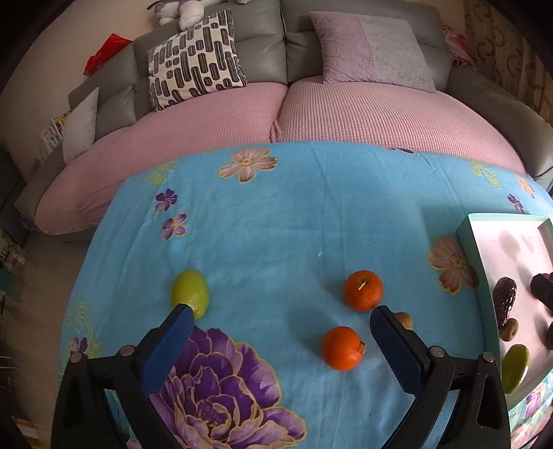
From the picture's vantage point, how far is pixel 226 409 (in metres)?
0.137

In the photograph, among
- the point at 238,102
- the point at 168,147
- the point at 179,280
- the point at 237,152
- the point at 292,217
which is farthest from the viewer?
the point at 238,102

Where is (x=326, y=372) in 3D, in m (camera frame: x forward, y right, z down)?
(0.149, 0.038, 0.106)

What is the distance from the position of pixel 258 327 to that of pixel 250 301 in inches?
1.07

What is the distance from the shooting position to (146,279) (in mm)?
216

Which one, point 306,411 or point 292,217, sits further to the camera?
point 292,217

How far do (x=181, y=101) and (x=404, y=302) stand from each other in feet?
2.794

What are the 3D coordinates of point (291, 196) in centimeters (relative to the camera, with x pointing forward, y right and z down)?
(25.6, 1.3, -5.8)

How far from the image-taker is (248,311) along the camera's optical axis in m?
0.188

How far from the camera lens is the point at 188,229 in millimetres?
250

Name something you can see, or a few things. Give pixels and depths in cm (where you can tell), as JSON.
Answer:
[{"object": "pink-covered grey sofa", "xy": [346, 114], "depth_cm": 37.2}, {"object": "green fruit", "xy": [190, 292], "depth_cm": 17.9}, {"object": "small brown fruit", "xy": [404, 319]}]

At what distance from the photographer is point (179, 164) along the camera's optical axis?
0.329 meters

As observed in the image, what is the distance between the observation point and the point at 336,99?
41.9 cm

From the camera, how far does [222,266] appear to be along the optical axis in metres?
0.217

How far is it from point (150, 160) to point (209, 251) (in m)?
0.365

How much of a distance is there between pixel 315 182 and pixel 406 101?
42.6 centimetres

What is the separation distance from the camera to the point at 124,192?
322 millimetres

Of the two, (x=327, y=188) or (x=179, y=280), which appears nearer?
(x=179, y=280)
